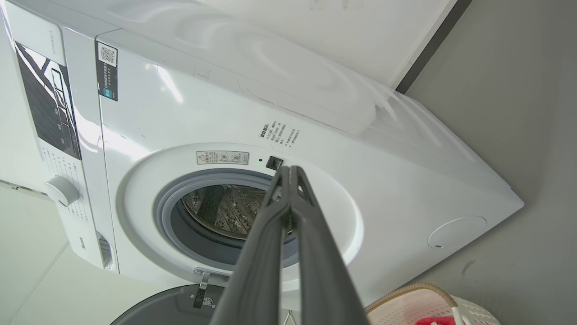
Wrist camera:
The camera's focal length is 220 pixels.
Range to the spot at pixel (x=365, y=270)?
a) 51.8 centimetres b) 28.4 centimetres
a

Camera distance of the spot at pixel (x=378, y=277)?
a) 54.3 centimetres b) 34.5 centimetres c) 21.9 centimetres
a

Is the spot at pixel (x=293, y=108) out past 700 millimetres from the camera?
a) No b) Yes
a

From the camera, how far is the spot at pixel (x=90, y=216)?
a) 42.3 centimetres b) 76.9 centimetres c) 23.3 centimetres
a

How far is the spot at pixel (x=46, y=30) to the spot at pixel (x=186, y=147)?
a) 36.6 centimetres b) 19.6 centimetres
b

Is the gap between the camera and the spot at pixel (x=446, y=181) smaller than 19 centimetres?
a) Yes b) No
b

